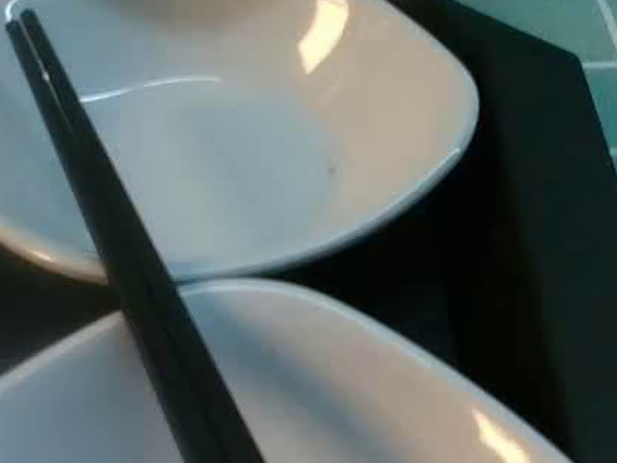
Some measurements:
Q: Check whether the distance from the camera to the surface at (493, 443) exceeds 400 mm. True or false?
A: false
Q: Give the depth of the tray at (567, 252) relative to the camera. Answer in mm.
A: around 271 mm
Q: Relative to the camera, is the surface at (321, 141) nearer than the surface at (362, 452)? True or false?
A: false
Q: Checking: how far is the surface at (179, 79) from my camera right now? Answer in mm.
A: around 350 mm
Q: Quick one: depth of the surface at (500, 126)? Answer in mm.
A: around 306 mm
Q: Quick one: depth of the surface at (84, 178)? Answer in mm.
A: around 292 mm
